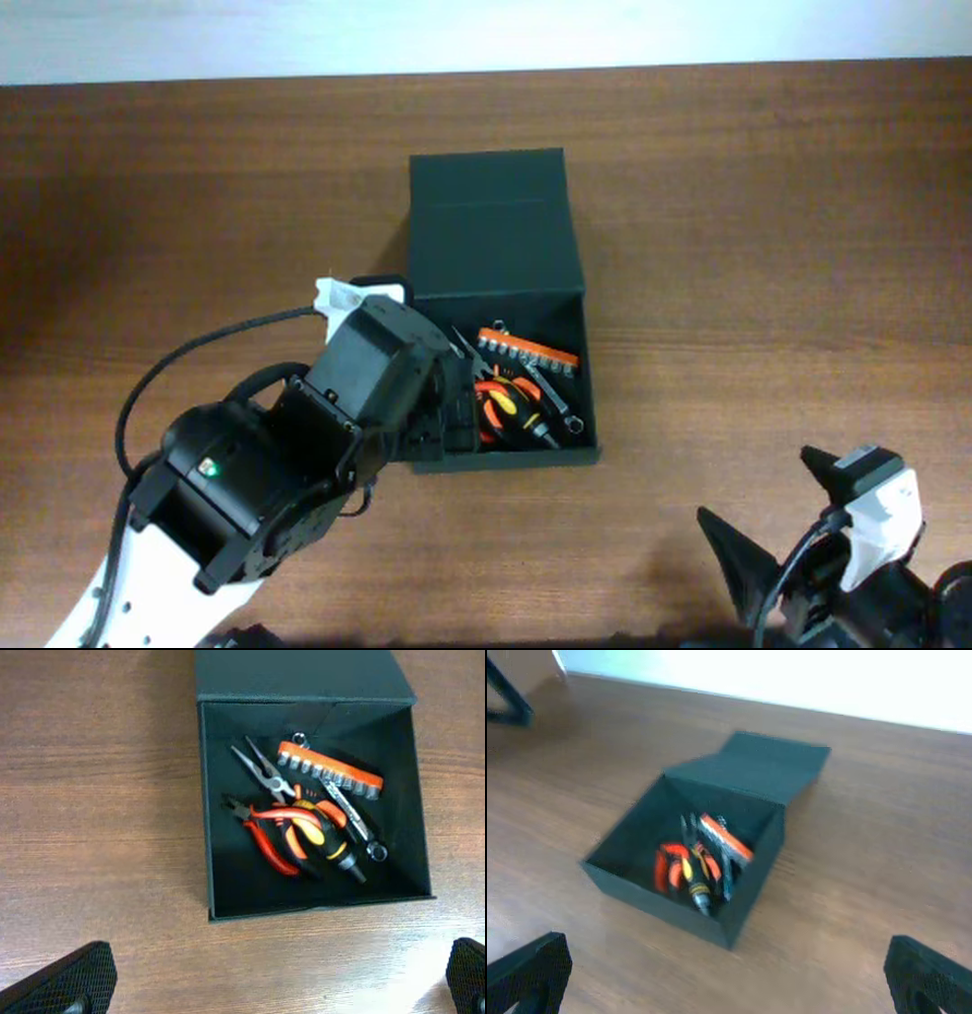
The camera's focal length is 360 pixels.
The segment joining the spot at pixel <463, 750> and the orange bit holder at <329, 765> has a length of 7 inches.
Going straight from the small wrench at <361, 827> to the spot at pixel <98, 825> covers 10 inches.
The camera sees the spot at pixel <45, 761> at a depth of 14 inches.
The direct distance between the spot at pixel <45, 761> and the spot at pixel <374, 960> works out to 15 inches.
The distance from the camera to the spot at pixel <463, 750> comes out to 16 inches.
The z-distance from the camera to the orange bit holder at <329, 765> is 14 inches.
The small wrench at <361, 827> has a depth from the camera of 14 inches.
